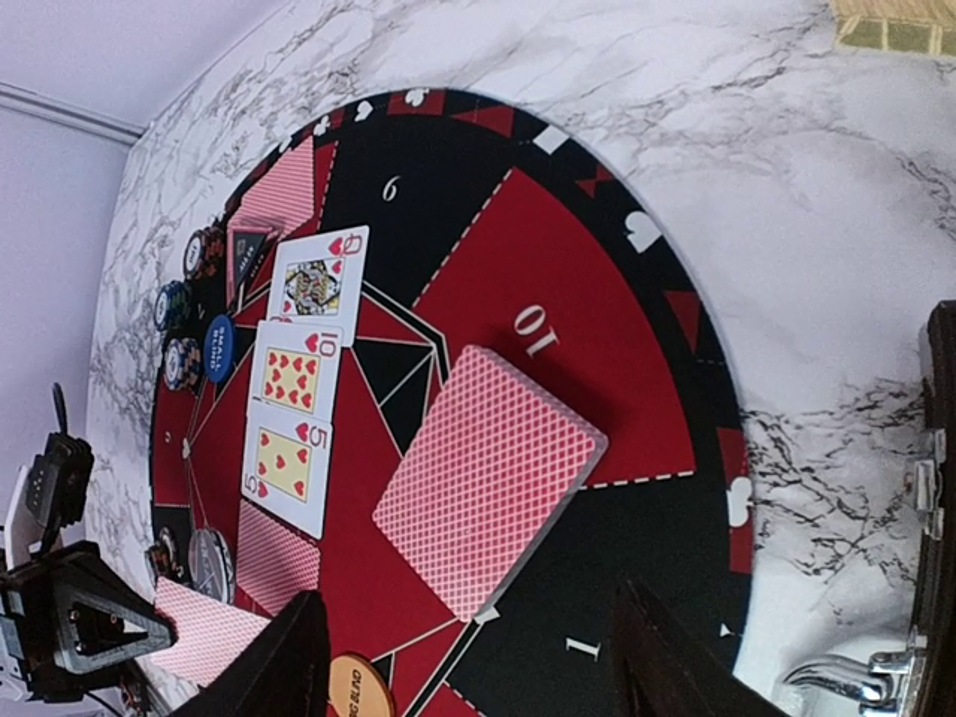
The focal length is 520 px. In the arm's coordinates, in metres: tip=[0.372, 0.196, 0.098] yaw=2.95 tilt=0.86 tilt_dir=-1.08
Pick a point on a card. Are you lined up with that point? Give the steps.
Card: at (287, 451)
Where the gripper would land if lowered straight down: (619, 543)
Gap right in the picture ≈ -0.188 m
Gap up in the picture ≈ 0.031 m
Picture right, in the arm's axes = (cos(yaw), sin(yaw)) = (cos(2.95), sin(2.95)) = (-0.982, 0.190)
Picture up, in the arm's axes = (-sin(yaw), cos(yaw)) = (-0.190, -0.982)
Move = gap right * picture right + gap up * picture up = -0.188 * (-0.982, 0.190) + 0.031 * (-0.190, -0.982) = (0.179, -0.066) m
New position = tip + move = (0.372, 0.196) + (0.179, -0.066) = (0.551, 0.130) m
Length of the move = sqrt(0.179^2 + (-0.066)^2) = 0.191 m
Lined up (within 0.02 m)? 0.191 >= 0.02, so no
